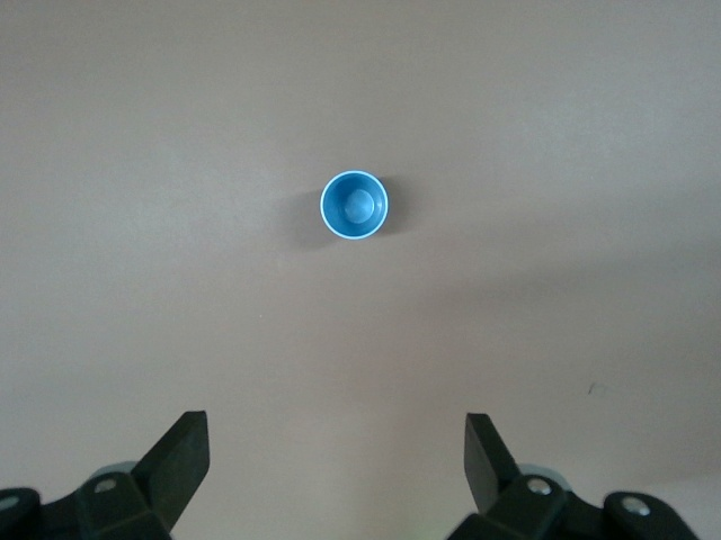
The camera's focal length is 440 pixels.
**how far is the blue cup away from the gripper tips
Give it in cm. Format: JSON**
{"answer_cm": 44.4}

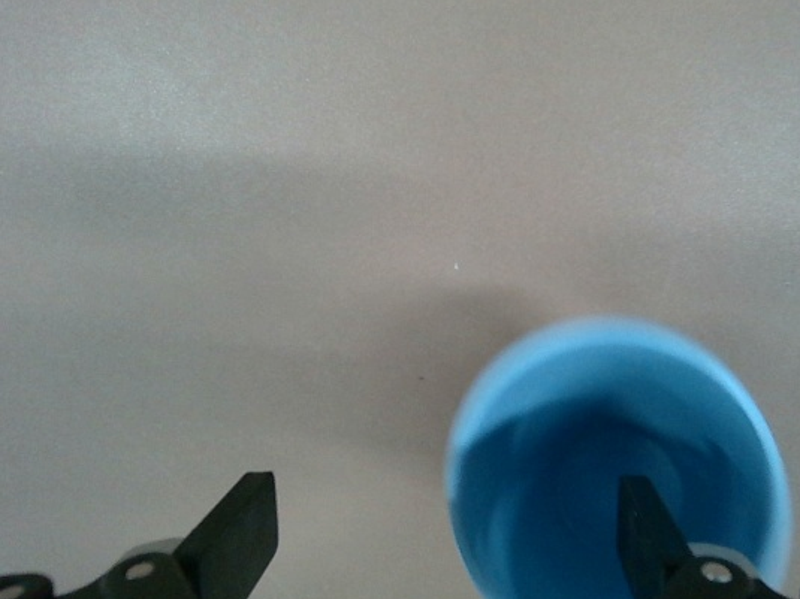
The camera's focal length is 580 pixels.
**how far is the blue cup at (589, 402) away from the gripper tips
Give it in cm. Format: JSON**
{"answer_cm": 5.6}

